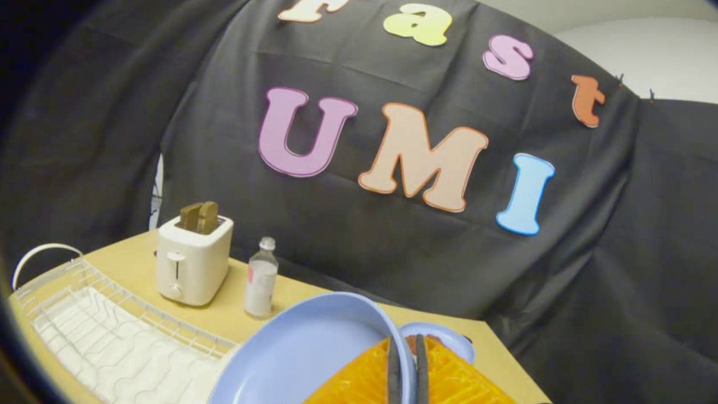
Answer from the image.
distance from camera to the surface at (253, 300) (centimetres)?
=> 52.5 cm
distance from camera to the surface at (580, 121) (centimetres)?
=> 78.9 cm
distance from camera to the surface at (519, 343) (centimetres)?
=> 85.6 cm
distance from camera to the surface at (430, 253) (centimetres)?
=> 85.3 cm
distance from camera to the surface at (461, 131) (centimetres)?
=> 83.1 cm
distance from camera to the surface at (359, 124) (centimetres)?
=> 85.3 cm
